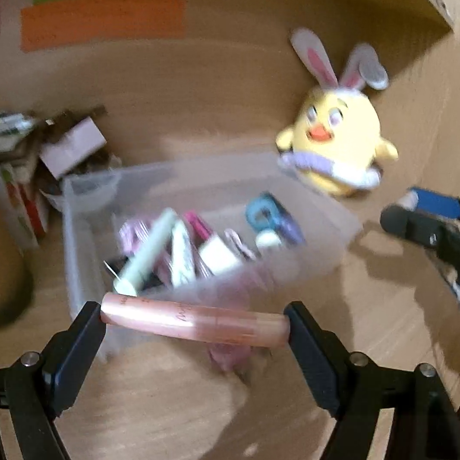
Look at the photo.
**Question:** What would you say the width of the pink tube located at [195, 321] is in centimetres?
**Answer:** 1.5

